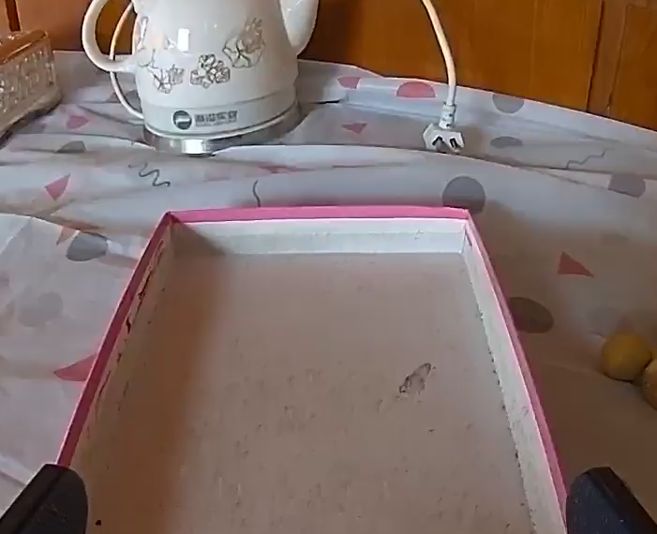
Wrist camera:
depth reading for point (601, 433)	242mm.
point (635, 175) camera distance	404mm.
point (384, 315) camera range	305mm.
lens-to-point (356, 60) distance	570mm.
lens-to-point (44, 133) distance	548mm.
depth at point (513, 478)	220mm.
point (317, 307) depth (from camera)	311mm.
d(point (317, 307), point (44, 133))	413mm.
